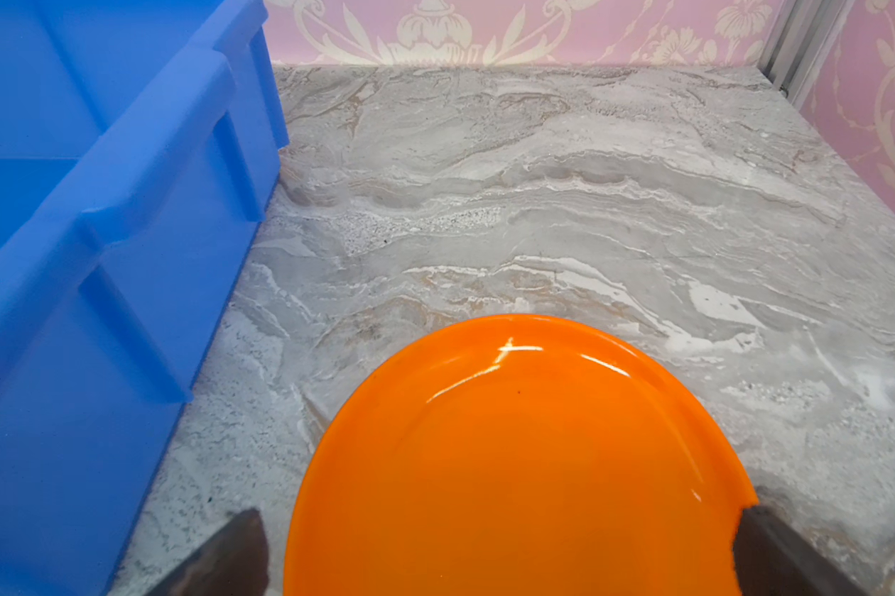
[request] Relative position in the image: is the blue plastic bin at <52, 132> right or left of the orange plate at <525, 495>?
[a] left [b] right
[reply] a
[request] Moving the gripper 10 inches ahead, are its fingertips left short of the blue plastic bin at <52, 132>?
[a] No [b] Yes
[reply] a
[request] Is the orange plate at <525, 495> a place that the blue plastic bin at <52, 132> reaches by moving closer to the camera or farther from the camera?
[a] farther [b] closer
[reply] b
